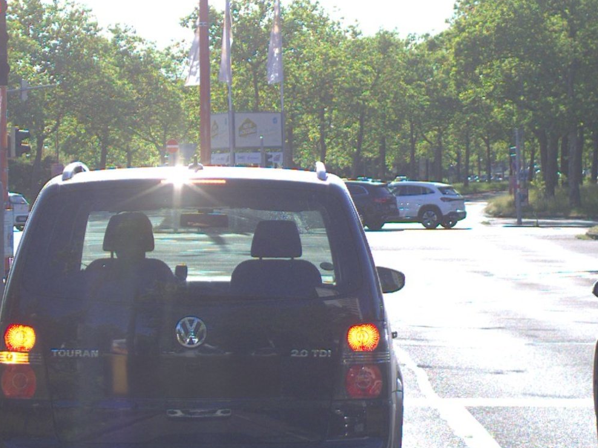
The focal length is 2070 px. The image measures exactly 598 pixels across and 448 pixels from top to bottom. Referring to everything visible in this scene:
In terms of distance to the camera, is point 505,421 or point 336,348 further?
point 505,421

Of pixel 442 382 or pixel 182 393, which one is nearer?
pixel 182 393

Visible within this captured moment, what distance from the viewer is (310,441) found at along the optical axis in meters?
8.04

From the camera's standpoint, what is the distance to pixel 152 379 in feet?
26.2

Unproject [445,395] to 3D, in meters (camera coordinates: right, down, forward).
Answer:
(1.09, 1.27, 15.53)

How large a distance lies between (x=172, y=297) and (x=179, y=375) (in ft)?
5.40

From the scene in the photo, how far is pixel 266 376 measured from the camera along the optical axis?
8087 millimetres

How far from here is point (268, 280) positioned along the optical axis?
9.45 metres

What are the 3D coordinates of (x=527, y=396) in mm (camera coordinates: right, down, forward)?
(1712, 1282, 15593)

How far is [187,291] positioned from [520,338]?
12729mm

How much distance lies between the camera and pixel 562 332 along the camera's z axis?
23.4 m

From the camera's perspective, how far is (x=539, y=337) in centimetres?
2211

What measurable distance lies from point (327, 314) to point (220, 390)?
0.51 m

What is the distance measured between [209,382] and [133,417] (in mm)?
324

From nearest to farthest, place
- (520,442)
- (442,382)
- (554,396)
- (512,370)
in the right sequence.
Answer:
(520,442) → (554,396) → (442,382) → (512,370)

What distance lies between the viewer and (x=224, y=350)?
7.97 metres

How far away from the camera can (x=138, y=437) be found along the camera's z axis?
7967 mm

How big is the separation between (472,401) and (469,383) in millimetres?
1714

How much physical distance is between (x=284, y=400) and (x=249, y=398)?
0.14m

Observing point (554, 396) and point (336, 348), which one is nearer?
point (336, 348)

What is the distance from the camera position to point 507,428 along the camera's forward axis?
13388 mm

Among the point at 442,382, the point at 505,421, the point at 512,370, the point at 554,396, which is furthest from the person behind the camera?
the point at 512,370

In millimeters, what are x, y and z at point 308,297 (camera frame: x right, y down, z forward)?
(35, 281, 7930)
